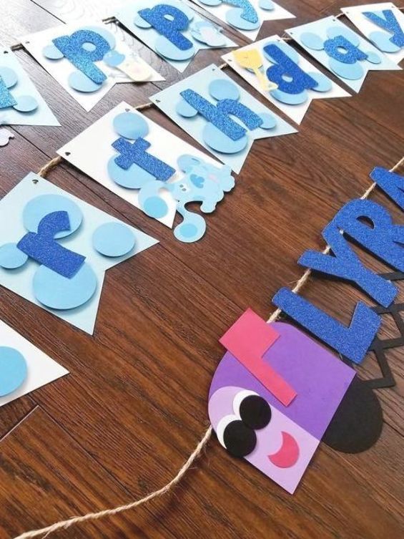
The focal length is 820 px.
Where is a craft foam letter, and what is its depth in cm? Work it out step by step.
Position in the image: (331, 326)
Opposite edges: (272, 299), (371, 341)
Size in the image = √((371 − 272)² + (341 − 299)²) = 108 px
True size ≈ 10.6 cm
Distance = focal length × true size ÷ size in the image = 820 × 10.6 ÷ 108 = 80.5 cm
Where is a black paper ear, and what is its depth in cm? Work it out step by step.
Position in the image: (355, 420)
Opposite edges: (343, 452), (368, 386)
Size in the image = √((368 − 343)² + (452 − 386)²) = 71 px
True size ≈ 6.6 cm
Distance = focal length × true size ÷ size in the image = 820 × 6.6 ÷ 71 = 76.2 cm
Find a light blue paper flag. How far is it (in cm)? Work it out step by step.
Position in the image: (220, 114)
Opposite edges: (163, 90), (296, 132)
Size in the image = √((296 − 163)² + (132 − 90)²) = 139 px
True size ≈ 16.2 cm
Distance = focal length × true size ÷ size in the image = 820 × 16.2 ÷ 139 = 95.6 cm
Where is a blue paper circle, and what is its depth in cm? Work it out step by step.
Position in the image: (63, 288)
Opposite edges: (33, 289), (96, 285)
Size in the image = √((96 − 33)² + (289 − 285)²) = 63 px
True size ≈ 5.9 cm
Distance = focal length × true size ÷ size in the image = 820 × 5.9 ÷ 63 = 76.8 cm
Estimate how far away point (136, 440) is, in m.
0.72
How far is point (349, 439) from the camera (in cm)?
75.5
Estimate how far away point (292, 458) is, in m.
0.73
